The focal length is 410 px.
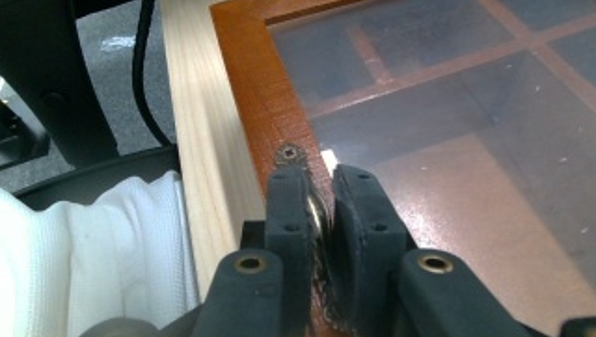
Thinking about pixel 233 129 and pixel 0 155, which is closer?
pixel 233 129

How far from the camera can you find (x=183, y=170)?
0.788 feet

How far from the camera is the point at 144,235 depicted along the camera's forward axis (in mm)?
304

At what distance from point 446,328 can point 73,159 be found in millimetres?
519

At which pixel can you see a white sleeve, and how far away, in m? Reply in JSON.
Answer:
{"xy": [0, 278], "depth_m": 0.239}

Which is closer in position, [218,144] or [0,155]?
[218,144]

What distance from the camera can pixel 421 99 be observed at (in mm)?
199

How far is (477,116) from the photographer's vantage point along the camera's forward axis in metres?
0.194

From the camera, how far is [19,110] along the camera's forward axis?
1376 millimetres

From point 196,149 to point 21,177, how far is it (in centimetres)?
129.0

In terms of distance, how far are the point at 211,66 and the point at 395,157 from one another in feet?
0.545

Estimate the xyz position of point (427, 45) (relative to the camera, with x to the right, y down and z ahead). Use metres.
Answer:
(0.068, -0.065, 0.216)

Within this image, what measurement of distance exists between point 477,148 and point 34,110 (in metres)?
0.433

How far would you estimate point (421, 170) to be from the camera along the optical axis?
7.13 inches

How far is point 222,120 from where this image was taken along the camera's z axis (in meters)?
0.259

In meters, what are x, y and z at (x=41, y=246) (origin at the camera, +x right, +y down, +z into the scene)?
(-0.177, 0.054, 0.270)

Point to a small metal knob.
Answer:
(317, 220)

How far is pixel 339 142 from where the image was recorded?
0.610 feet

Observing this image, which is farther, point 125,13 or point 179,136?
point 125,13
